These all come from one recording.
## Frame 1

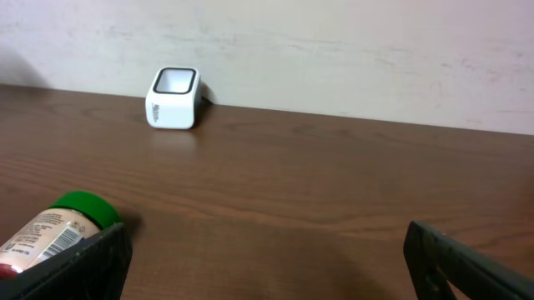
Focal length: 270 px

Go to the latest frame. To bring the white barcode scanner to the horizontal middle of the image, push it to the right.
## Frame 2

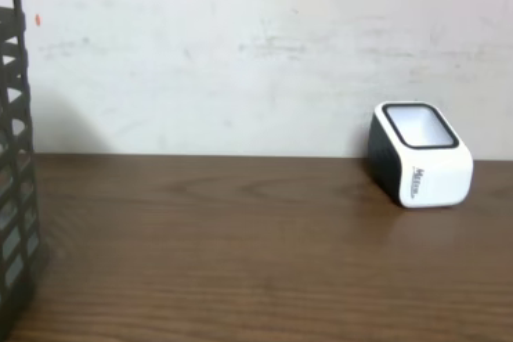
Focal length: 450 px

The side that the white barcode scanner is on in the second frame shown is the right.
